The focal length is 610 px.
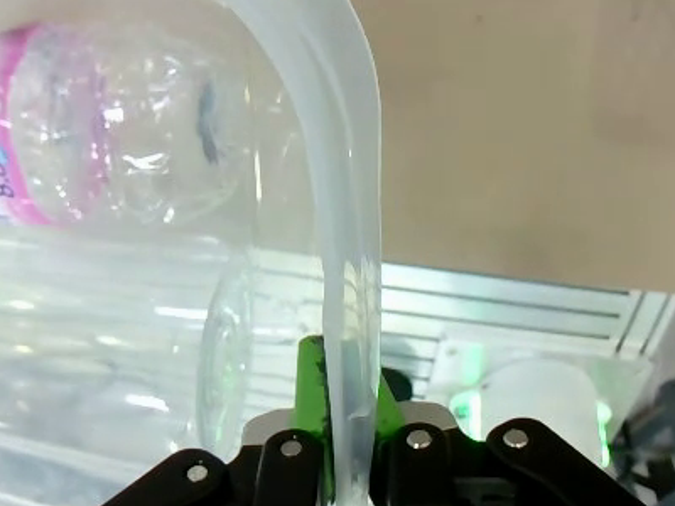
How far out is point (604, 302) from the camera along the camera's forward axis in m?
0.573

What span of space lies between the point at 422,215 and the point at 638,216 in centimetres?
13.8

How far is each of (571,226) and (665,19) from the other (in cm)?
14.0

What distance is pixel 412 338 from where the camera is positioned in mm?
627

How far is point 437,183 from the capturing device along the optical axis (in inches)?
14.05

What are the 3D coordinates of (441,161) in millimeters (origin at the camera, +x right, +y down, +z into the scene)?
(60, -53, 349)

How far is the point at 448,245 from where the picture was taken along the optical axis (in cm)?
38.2

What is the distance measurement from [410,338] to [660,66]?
39.5cm

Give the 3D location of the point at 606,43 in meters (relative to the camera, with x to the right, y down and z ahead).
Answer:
(0.145, -0.112, 0.295)

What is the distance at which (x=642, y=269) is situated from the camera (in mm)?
375

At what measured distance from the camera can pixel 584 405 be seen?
0.591 m

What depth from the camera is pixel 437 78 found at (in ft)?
1.051

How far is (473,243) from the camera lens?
379 mm

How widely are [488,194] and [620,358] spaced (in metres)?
0.356

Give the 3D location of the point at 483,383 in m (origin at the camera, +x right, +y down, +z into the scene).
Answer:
(0.154, 0.138, 0.629)

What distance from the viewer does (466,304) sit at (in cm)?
59.4

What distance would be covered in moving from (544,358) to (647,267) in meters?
0.262
